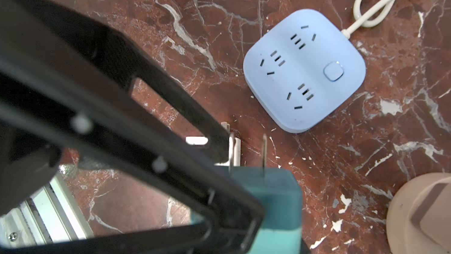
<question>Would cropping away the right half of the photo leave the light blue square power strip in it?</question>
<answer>no</answer>
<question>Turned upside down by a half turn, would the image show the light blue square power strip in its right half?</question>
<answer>no</answer>
